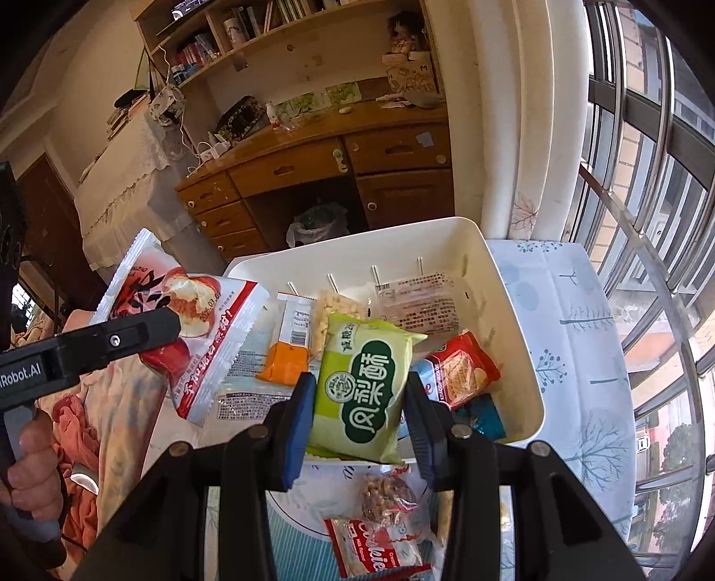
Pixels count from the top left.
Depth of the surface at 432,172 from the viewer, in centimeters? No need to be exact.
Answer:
78 cm
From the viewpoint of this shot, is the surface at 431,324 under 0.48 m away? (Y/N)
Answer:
Y
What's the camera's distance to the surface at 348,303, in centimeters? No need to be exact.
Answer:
31 cm
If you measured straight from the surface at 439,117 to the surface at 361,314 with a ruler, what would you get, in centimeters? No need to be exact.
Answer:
68 cm
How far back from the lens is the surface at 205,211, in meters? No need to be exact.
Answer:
1.08 m
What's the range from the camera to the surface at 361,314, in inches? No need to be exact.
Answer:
13 in
